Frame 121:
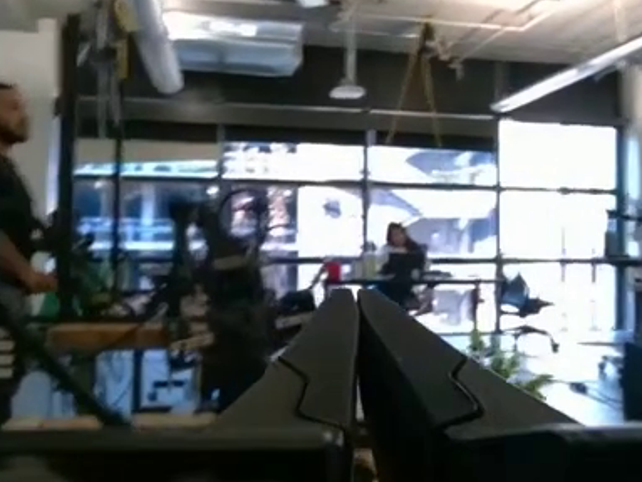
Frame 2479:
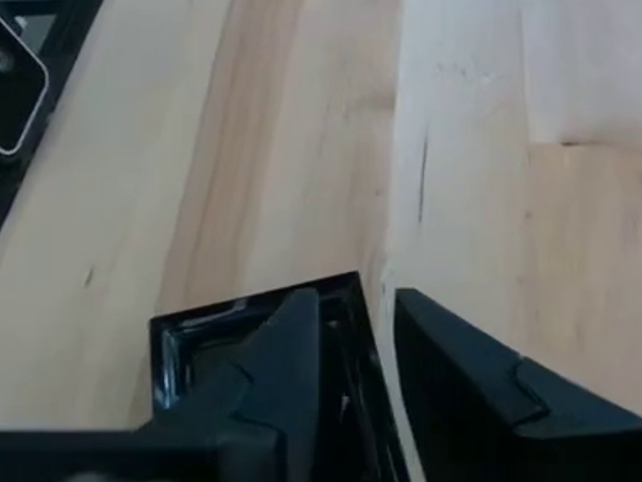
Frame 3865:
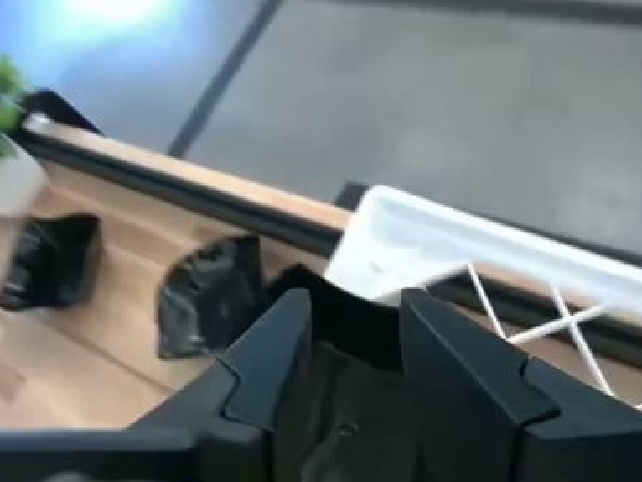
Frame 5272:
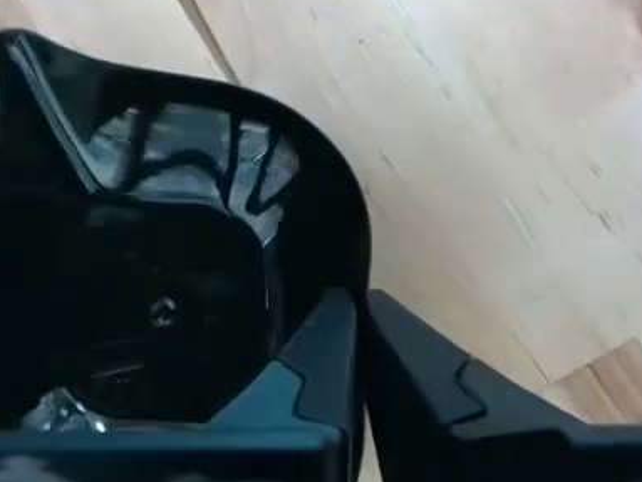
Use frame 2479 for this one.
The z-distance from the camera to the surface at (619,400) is 0.15 metres.
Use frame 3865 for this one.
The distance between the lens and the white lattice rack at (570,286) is 0.20 metres.
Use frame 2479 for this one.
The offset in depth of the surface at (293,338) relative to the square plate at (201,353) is -0.07 metres.
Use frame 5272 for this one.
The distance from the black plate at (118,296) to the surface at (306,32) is 0.07 metres.
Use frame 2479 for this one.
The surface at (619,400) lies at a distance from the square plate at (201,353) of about 0.11 metres.
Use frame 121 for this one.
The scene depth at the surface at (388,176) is 4.60 metres.
